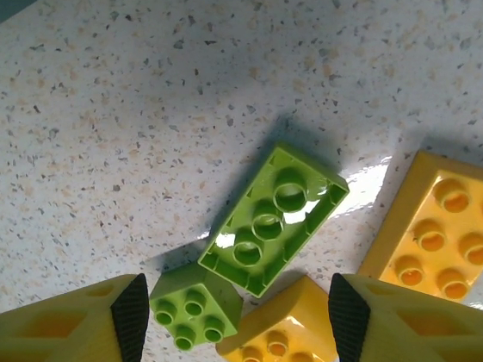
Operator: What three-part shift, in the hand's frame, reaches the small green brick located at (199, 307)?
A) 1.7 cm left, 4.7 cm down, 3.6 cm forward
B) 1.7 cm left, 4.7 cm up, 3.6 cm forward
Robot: A) 1.7 cm left, 4.7 cm down, 3.6 cm forward
